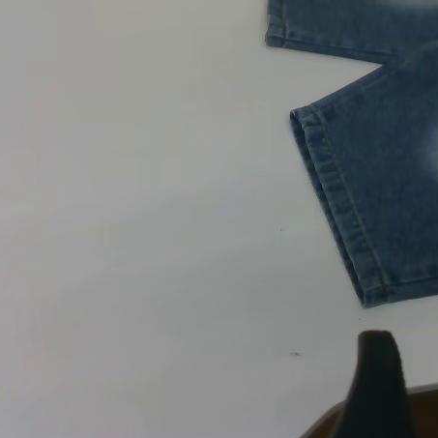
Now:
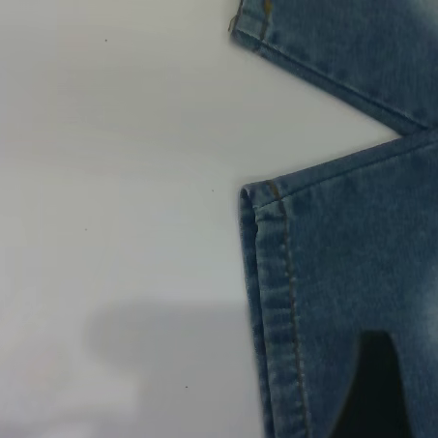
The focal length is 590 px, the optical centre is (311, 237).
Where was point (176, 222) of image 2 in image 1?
[257, 144]
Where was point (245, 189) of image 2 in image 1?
[291, 112]
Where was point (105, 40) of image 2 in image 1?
[200, 62]
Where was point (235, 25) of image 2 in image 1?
[267, 35]
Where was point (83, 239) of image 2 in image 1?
[209, 163]
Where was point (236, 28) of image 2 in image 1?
[268, 36]
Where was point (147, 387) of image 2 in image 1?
[261, 234]
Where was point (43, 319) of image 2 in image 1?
[196, 209]
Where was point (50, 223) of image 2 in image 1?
[190, 159]
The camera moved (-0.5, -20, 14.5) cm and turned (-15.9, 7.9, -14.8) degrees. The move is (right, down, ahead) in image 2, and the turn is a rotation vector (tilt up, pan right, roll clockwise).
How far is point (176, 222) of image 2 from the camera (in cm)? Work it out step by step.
In image 1: (257, 144)
Lens distortion: small
With the camera's turn undone = (257, 144) rotated by (15.9, -7.9, 14.8) degrees = (216, -62)
Parallax in y = -62 − 222 = -284 px
Pixels from centre = -62 − 237 = -299 px
Depth = (focal length × move down − pixels from centre × move ahead) ÷ parallax = (590 × (-20) − (-299) × 14.5) ÷ (-284) = (-11800 − (-4335.5)) ÷ (-284) = -7464.5 ÷ (-284) = 26.3 cm
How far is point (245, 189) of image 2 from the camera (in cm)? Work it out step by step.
In image 1: (291, 112)
Lens distortion: small
With the camera's turn undone = (291, 112) rotated by (15.9, -7.9, 14.8) degrees = (262, -88)
Parallax in y = -88 − 189 = -277 px
Pixels from centre = -88 − 237 = -325 px
Depth = (focal length × move down − pixels from centre × move ahead) ÷ parallax = (590 × (-20) − (-325) × 14.5) ÷ (-277) = (-11800 − (-4712.5)) ÷ (-277) = -7087.5 ÷ (-277) = 25.6 cm
